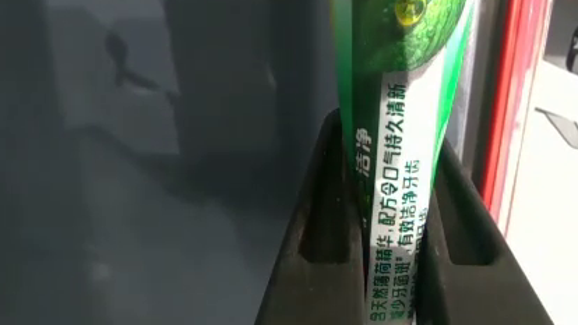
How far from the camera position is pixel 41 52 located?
0.560ft

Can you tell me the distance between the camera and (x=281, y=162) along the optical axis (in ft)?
0.562

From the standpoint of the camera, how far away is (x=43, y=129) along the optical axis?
185 mm

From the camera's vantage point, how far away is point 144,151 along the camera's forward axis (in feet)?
0.591

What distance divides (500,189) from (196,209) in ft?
0.392

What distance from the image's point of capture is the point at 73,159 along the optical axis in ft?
0.619

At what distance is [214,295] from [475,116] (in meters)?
0.132

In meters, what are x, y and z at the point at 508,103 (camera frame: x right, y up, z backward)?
(0.077, 0.020, -0.150)

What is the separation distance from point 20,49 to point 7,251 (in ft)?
0.311

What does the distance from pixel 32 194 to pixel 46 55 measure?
0.062m

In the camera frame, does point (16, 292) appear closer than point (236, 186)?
No

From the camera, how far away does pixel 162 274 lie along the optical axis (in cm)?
20.5

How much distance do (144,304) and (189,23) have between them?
5.11 inches

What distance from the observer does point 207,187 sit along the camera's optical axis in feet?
0.596

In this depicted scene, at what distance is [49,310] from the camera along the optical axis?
0.742 ft

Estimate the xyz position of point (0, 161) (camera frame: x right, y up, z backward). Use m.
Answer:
(-0.114, 0.001, -0.195)

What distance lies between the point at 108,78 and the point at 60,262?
93 millimetres

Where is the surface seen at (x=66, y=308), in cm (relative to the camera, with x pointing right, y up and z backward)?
(-10.2, -6.8, -22.4)

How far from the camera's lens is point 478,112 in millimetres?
154

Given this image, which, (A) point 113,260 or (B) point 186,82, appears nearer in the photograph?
(B) point 186,82

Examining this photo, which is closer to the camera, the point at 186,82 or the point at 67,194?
the point at 186,82
